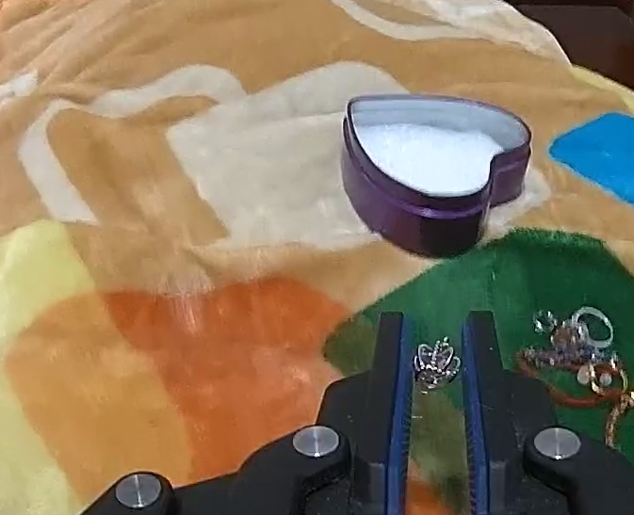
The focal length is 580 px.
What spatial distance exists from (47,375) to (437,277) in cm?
16.9

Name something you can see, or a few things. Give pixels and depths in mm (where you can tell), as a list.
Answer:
- plush blanket (80, 182): 274 mm
- small silver earring (434, 361)
- purple heart-shaped tin (434, 170): 269 mm

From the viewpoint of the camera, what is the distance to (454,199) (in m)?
0.24

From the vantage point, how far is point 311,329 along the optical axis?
233 millimetres

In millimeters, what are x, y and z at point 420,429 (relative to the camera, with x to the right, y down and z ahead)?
(35, 62, 199)

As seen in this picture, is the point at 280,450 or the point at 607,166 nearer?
the point at 280,450

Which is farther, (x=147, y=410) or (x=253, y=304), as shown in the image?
(x=253, y=304)

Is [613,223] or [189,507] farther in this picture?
[613,223]

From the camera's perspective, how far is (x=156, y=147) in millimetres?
300

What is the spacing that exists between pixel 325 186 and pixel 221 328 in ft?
0.35

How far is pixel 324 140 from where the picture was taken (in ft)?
1.07

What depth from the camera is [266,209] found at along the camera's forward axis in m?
0.28

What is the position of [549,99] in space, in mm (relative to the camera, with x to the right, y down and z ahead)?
(156, -106, 359)

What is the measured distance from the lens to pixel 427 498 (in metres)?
0.18

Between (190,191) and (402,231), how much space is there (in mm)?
108

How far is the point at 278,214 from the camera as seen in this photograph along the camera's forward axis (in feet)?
0.93

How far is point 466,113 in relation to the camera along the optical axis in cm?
30.9

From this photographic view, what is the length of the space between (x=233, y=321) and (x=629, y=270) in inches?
7.22
